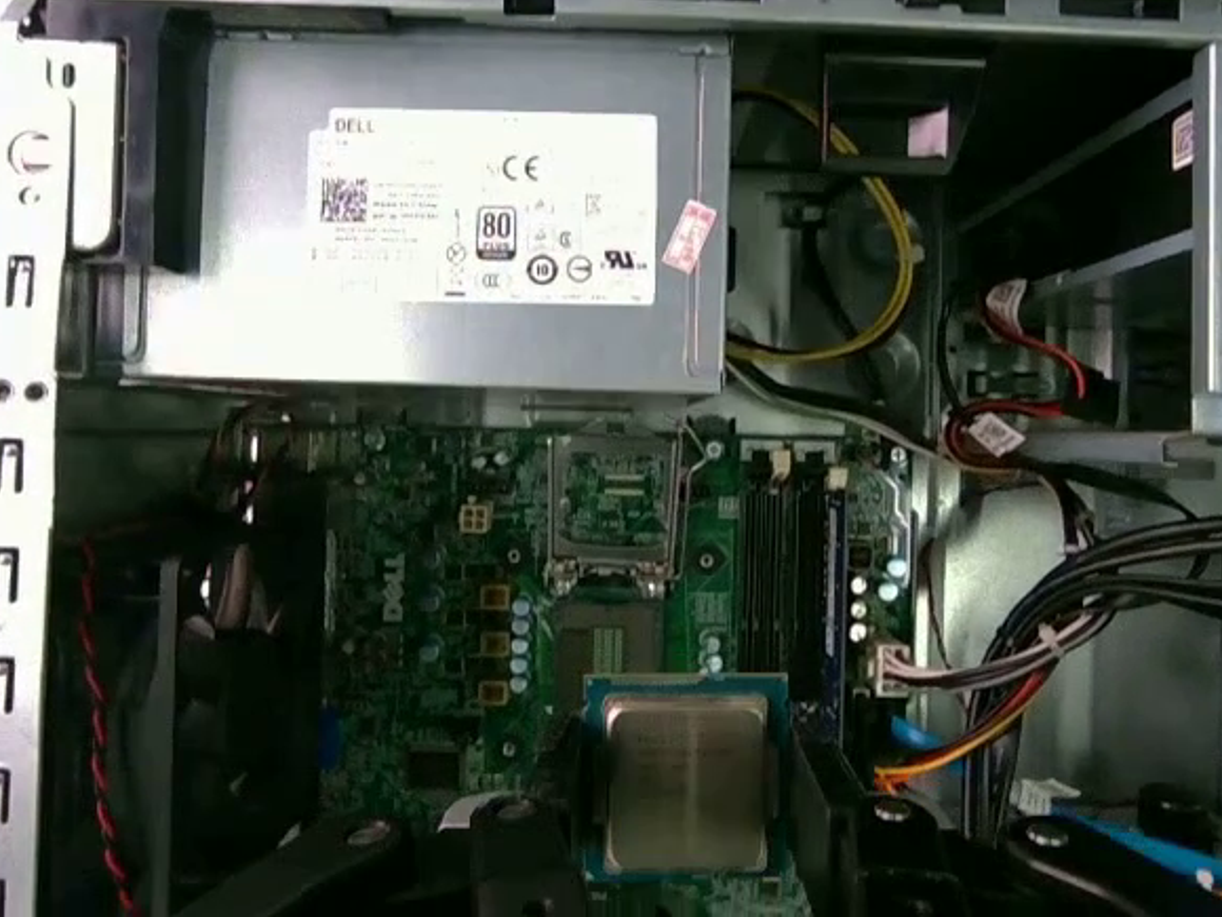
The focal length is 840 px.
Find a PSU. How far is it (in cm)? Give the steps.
Location: (428, 224)
Edges: (202, 201), (716, 215)
Size in pixels = √((716 - 202)² + (215 - 201)²) = 514 px
Real size ≈ 11.4 cm
Distance = focal length × real size / size in pixels = 840 × 11.4 / 514 = 18.6 cm
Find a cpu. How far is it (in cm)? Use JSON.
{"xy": [687, 783], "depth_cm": 14.9}
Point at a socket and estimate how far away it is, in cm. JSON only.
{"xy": [607, 641], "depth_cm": 32.3}
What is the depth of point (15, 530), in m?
0.166
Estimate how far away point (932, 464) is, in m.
0.334
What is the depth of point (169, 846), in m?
0.180
